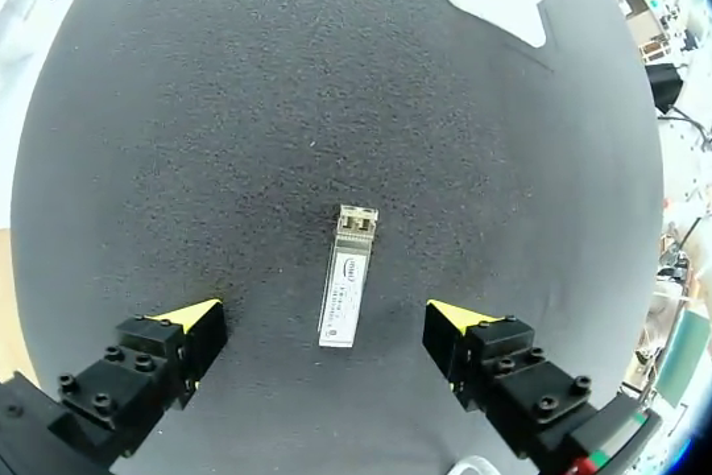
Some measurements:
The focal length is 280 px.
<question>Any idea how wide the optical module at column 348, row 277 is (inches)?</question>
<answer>0.6 inches</answer>
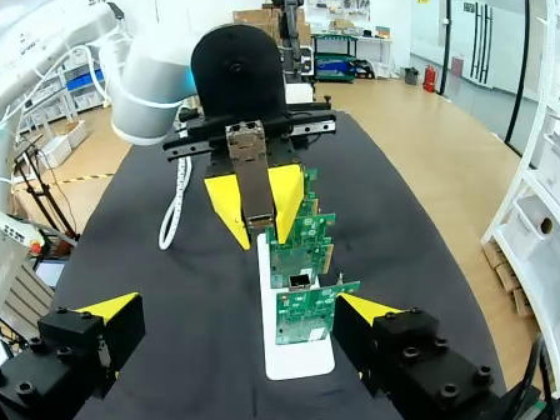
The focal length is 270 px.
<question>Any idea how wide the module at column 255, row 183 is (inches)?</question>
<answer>0.5 inches</answer>
